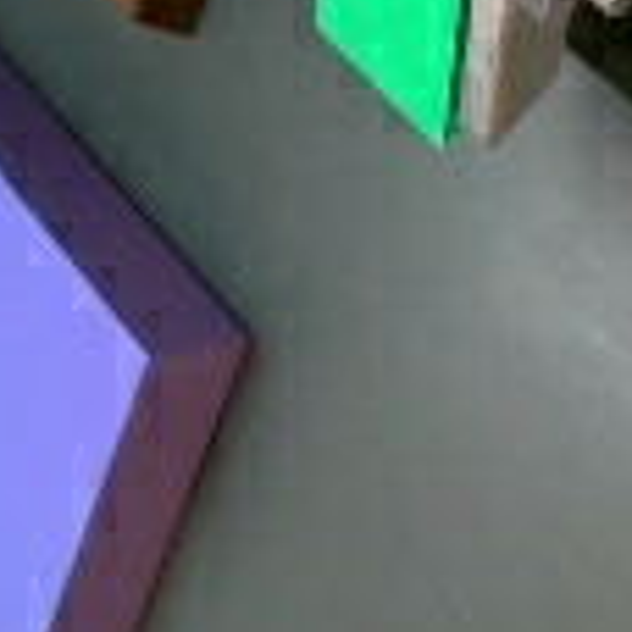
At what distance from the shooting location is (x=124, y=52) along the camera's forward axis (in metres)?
0.329

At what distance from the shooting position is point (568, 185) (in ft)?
0.797

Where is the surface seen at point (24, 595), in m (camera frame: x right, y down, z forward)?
(-0.092, 0.066, 0.289)

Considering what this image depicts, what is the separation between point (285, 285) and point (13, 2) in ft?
0.526

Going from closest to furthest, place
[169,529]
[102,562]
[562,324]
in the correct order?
1. [562,324]
2. [102,562]
3. [169,529]

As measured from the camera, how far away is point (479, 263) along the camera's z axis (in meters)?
0.259

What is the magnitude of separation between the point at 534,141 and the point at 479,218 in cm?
2.4

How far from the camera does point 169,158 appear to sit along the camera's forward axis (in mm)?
320

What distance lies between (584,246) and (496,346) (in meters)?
0.035

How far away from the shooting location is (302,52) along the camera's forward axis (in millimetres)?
288

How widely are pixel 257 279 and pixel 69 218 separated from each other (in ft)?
0.211

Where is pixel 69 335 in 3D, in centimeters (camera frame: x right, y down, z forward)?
(-7.5, 0.4, 27.4)

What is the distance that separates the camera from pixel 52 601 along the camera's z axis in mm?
283

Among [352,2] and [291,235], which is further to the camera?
[291,235]

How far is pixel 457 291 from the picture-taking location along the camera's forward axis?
0.263m

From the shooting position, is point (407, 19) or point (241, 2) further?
point (241, 2)

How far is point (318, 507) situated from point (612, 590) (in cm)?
9.6

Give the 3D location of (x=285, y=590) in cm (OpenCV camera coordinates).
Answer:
(-1.0, 6.8, 30.1)

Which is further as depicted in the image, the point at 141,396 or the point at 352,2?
the point at 141,396

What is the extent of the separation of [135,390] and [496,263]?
11.0 cm

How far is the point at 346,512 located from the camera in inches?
11.31

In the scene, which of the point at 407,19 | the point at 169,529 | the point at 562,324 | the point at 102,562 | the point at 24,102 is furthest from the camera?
the point at 24,102

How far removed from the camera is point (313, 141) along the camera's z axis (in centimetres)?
28.7
